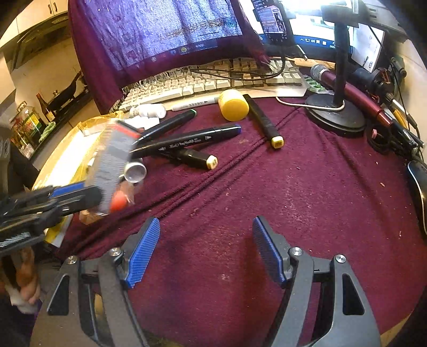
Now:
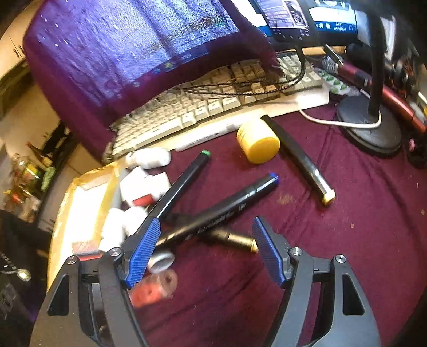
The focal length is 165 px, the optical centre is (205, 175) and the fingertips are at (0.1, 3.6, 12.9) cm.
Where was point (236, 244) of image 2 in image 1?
[197, 160]
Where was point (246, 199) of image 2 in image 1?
[212, 133]
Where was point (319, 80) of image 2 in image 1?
[299, 78]
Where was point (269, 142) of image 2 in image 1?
[239, 103]
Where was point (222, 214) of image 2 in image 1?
[190, 138]
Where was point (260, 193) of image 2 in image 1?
[225, 133]
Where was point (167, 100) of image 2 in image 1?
[175, 75]
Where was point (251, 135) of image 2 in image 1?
[227, 96]
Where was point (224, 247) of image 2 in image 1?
[189, 165]
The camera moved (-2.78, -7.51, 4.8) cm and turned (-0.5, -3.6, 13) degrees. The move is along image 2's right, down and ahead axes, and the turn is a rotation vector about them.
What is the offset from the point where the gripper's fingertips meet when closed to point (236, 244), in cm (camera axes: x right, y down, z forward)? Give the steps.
In image 1: (197, 160)
Lens distortion: small
Without the rotation = (197, 160) rotated by (0.5, 3.6, -13) degrees = (204, 160)
Parallax in y = 160 − 244 = -84 px
Pixels from centre = 160 − 175 = -15 px
Depth = (focal length × move down − pixels from centre × move ahead) / parallax = (165 × (-7.51) − (-15) × 4.8) / (-84) = (-1239.15 − (-72)) / (-84) = -1167.15 / (-84) = 13.9 cm
Right of the camera ≈ 2.9 cm
Down from the camera ≈ 6.3 cm
From the fingertips = (right, down, depth) − fingertips = (2.9, 6.3, 13.9) − (0.1, 3.6, 12.9) = (2.8, 2.7, 1.0) cm
Would the fingertips close on that exact spot? no
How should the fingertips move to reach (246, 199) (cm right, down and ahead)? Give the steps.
In image 1: (212, 133)
Lens distortion: small
Without the rotation = (212, 133) rotated by (0.5, 3.6, -13) degrees = (213, 130)
Parallax in y = 130 − 199 = -69 px
Pixels from centre = 130 − 175 = -45 px
Depth = (focal length × move down − pixels from centre × move ahead) / parallax = (165 × (-7.51) − (-45) × 4.8) / (-69) = (-1239.15 − (-216)) / (-69) = -1023.15 / (-69) = 14.8 cm
Right of the camera ≈ 3.9 cm
Down from the camera ≈ 2.2 cm
From the fingertips = (right, down, depth) − fingertips = (3.9, 2.2, 14.8) − (0.1, 3.6, 12.9) = (3.8, -1.4, 1.9) cm
Would the fingertips close on that exact spot? no
